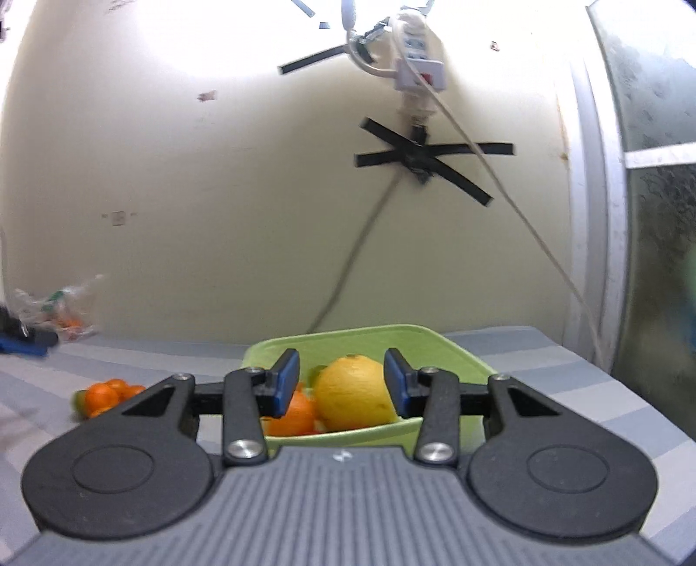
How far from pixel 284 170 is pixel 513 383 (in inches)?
16.22

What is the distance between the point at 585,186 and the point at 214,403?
1.653 feet

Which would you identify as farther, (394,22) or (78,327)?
(78,327)

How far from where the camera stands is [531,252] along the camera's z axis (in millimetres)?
419

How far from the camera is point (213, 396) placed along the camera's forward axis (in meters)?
0.085

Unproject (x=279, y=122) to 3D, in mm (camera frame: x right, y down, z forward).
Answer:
(-87, -224, 416)

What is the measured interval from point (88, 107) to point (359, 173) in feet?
1.858

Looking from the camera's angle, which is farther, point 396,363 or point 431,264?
point 431,264

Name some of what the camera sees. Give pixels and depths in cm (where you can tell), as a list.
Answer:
- orange tangerine (296, 414): 19.6 cm
- crumpled clear plastic bag (61, 311)
- white power strip (420, 65): 32.2 cm
- big citrus (355, 399): 19.8 cm

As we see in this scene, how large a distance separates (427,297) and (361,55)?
0.363 m

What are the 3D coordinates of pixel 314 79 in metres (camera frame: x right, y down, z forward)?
(-0.039, -0.289, 0.400)

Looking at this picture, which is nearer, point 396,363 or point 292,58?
point 396,363

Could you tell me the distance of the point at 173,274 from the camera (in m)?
0.469

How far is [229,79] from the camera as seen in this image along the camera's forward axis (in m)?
0.407

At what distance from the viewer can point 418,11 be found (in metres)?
0.316

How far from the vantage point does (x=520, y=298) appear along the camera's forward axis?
0.432 metres

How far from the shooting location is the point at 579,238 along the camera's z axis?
388 millimetres

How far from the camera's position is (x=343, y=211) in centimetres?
43.2
